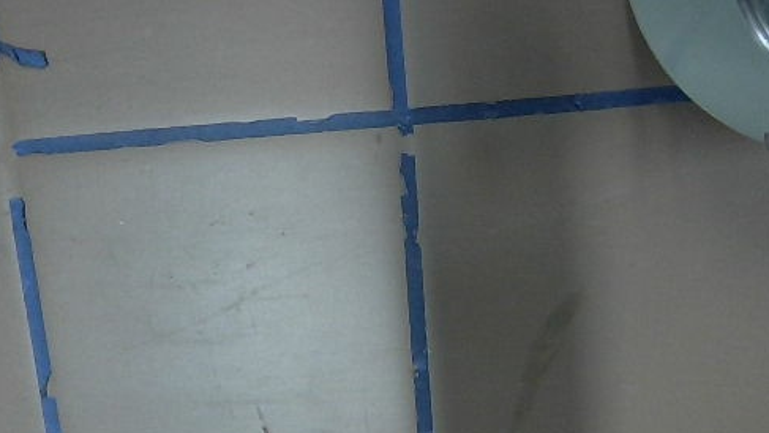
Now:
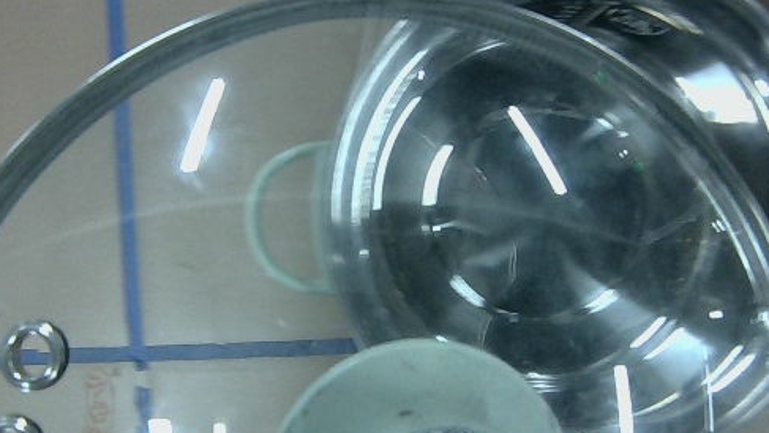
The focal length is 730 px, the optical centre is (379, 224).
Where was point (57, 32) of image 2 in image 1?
out of view
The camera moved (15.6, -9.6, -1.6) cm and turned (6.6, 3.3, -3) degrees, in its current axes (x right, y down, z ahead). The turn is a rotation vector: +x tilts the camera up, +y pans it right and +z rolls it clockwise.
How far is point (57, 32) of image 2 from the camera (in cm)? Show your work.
In image 1: out of view, so can't triangulate
Depth by eye ≈ 44.1 cm
